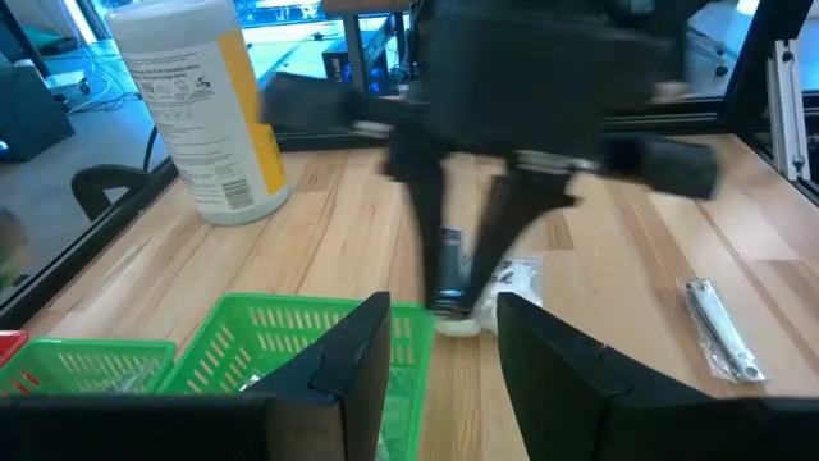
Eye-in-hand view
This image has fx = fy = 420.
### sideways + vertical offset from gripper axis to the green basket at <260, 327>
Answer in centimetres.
left by 12.0 / down by 10.9

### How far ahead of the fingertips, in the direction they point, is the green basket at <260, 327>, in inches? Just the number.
6.3

